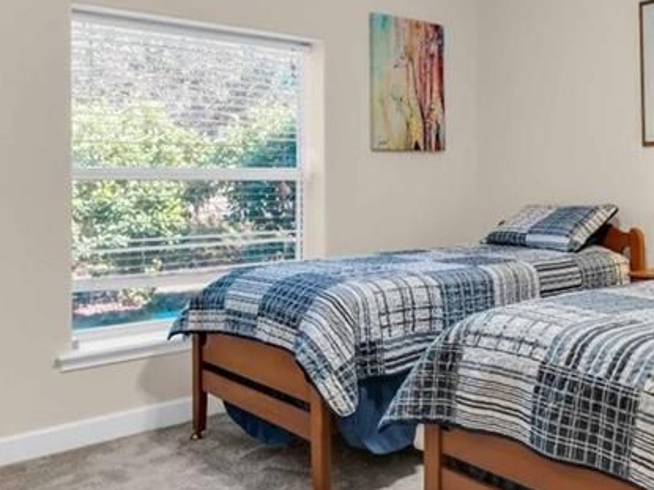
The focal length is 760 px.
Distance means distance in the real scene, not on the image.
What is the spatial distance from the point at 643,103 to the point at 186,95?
230 centimetres

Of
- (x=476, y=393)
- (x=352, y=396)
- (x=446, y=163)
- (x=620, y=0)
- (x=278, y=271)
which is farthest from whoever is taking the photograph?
(x=446, y=163)

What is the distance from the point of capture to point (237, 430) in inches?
138

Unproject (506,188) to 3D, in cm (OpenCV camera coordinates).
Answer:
(112, -35, 456)

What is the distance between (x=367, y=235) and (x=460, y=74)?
1227mm

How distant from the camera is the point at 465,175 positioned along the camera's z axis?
15.5ft

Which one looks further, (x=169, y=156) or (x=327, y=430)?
(x=169, y=156)

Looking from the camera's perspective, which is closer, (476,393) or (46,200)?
(476,393)

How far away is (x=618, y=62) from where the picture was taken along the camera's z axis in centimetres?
381

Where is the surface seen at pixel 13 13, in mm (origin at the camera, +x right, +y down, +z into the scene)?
(-1201, -929, 3254)

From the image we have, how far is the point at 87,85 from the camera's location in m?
3.57

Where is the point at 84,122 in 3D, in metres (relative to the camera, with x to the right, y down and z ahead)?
(-1.02, -0.55, 3.56)

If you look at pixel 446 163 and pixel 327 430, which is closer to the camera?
pixel 327 430

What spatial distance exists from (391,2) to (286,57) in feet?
2.37

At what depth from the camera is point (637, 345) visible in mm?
1630

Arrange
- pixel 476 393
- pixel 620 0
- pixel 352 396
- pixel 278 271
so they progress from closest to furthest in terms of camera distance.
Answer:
pixel 476 393 < pixel 352 396 < pixel 278 271 < pixel 620 0

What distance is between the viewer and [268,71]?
13.3ft

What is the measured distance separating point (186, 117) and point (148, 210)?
19.0 inches

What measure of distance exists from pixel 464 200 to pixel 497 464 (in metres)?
2.94

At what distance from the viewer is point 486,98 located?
4.66 metres

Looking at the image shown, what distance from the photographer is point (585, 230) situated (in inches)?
145

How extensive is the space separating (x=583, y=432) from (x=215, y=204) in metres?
2.61

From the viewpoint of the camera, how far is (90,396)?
138 inches
